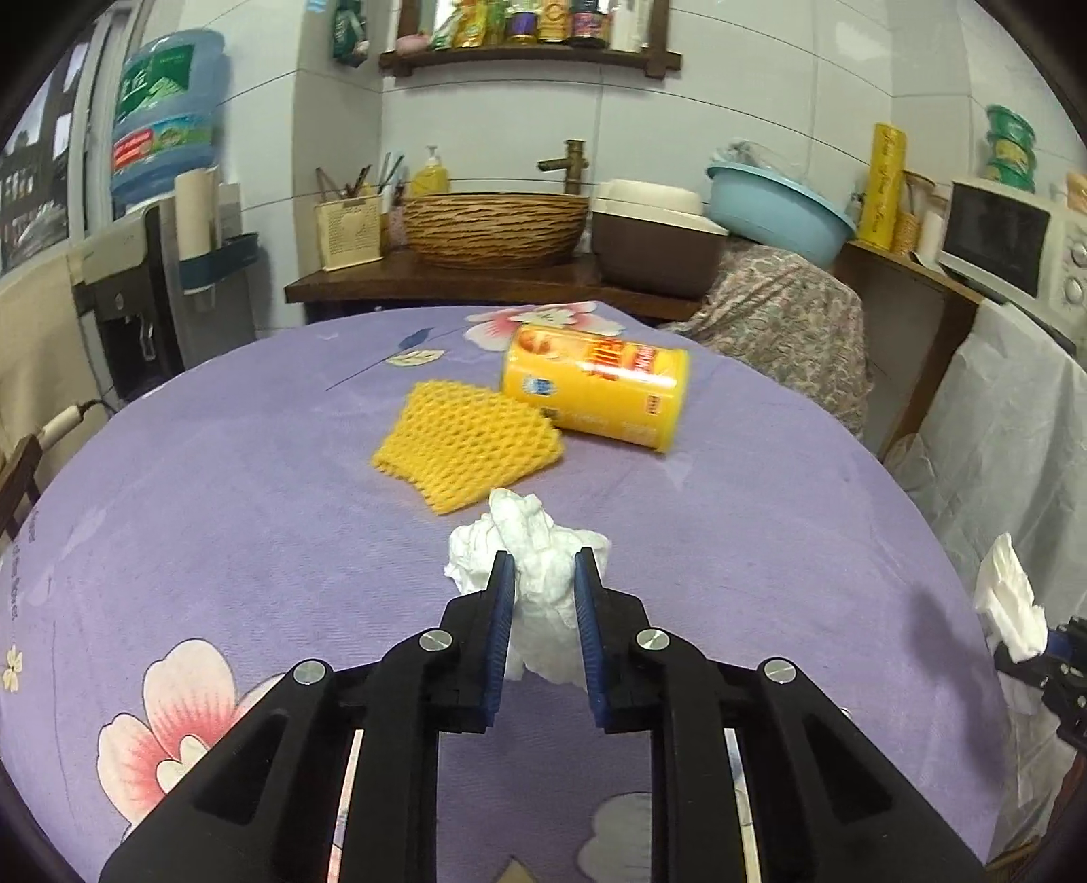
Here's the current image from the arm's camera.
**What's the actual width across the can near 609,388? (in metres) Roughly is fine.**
~0.06 m

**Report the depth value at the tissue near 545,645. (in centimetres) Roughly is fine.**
~12 cm

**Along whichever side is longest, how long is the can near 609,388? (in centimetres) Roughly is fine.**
~11 cm

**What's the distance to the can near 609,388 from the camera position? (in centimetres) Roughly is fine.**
~24 cm

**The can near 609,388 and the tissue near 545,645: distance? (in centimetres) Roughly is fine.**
~16 cm

